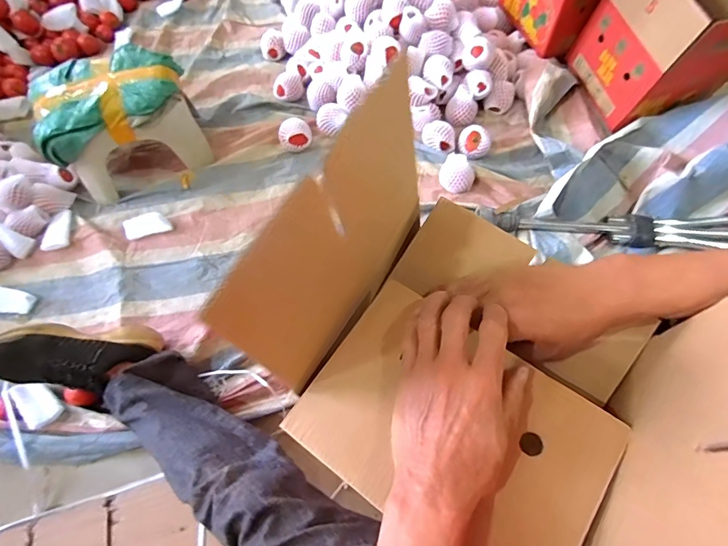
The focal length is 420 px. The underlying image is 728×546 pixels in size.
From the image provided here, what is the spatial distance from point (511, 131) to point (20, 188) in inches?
46.46

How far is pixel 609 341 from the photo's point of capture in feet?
1.34

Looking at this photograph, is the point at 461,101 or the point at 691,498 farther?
the point at 461,101

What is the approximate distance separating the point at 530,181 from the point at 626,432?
2.594 feet

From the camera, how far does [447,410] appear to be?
0.32m

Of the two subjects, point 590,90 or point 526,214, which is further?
point 590,90

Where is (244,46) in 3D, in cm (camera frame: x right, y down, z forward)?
(-36.9, -70.0, 130.8)

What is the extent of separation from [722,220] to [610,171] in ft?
0.84

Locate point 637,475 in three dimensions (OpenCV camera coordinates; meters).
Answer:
(0.197, 0.145, 0.304)

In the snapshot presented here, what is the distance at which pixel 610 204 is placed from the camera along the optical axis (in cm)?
94.6

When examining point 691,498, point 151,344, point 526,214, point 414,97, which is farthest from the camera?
point 414,97

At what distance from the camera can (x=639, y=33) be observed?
923 mm

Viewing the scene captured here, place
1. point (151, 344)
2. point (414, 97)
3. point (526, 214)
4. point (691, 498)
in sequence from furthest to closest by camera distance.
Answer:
1. point (414, 97)
2. point (526, 214)
3. point (151, 344)
4. point (691, 498)

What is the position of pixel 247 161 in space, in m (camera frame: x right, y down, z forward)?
(-0.295, -0.282, 1.070)

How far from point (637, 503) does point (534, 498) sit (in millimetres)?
73

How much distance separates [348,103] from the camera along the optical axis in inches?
42.08

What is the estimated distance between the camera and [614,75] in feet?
3.35

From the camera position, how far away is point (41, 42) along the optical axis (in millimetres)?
1246

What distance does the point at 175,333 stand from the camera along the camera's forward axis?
0.84 m

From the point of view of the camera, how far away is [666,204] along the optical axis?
3.069 feet

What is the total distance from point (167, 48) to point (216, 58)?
0.18 meters

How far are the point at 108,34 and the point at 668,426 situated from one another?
1697 mm
